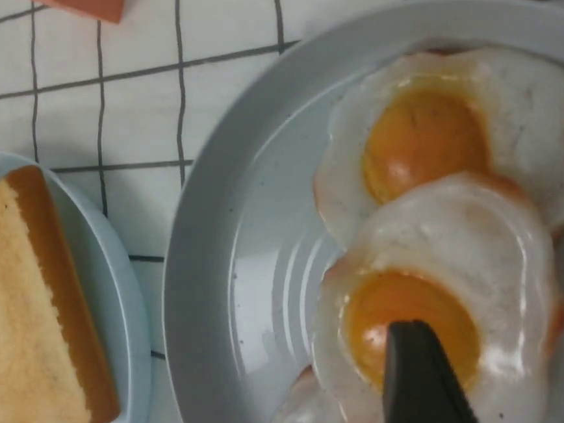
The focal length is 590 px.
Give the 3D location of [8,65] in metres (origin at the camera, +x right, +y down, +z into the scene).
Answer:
(-0.141, -0.075, 0.304)

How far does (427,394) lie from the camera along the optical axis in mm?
85

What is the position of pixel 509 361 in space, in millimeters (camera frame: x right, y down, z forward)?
(59, 39, 153)

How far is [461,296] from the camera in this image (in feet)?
0.520

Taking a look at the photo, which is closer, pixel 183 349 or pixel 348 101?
pixel 348 101

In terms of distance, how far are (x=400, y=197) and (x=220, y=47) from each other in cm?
10.0

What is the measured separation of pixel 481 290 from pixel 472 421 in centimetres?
8.3

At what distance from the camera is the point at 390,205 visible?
6.85 inches

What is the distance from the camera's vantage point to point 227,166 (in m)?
0.212

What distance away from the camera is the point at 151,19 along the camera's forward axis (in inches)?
9.79

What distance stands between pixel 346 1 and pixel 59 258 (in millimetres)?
154

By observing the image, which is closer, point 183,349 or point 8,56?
point 183,349

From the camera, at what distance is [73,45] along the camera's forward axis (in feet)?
0.907

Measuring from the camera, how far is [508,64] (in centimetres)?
16.3

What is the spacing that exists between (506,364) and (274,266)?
8.6 cm

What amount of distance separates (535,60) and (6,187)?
20.3 cm

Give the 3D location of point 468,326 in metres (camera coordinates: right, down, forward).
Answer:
(0.049, 0.031, 0.158)

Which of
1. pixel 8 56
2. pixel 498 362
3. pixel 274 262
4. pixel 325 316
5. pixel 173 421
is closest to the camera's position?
pixel 498 362

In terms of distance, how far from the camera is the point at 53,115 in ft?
0.933

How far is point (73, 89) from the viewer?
276 mm

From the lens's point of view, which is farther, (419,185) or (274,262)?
(274,262)

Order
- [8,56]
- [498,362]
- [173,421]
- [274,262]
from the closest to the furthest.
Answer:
[498,362]
[274,262]
[173,421]
[8,56]

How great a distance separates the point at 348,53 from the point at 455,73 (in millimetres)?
34
